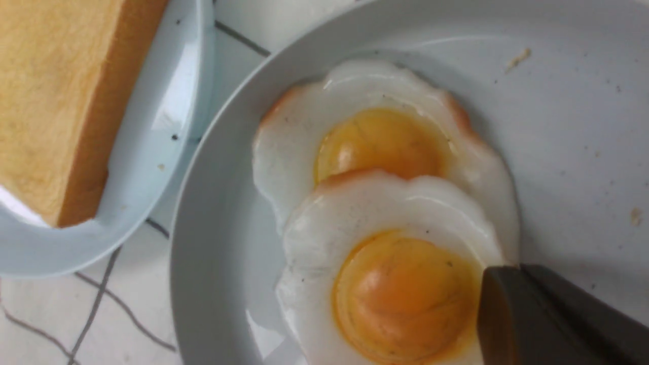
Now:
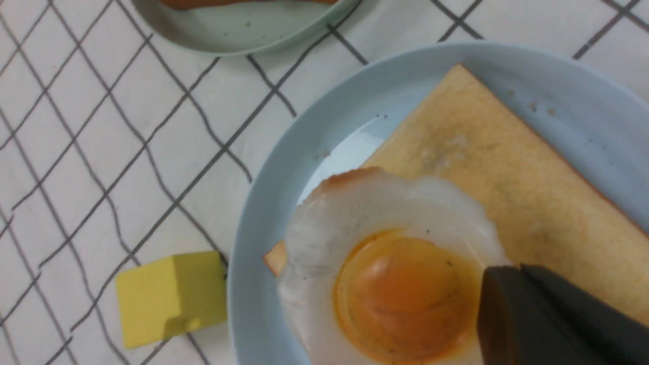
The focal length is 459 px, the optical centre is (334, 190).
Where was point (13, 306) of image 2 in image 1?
out of view
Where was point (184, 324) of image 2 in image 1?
out of view
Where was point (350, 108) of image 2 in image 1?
out of view
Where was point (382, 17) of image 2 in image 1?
out of view
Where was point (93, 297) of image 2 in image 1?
out of view
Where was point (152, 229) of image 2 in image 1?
out of view
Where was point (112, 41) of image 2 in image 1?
out of view
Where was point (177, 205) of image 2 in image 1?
out of view
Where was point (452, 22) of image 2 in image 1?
out of view
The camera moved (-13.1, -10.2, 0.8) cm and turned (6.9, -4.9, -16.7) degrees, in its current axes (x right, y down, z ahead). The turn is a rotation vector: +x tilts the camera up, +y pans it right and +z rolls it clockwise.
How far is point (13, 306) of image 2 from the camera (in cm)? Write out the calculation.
In image 1: out of view, so can't triangulate
Estimated depth ≈ 30.3 cm
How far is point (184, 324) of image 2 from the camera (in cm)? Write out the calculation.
In image 1: out of view, so can't triangulate
Estimated depth ≈ 21.4 cm
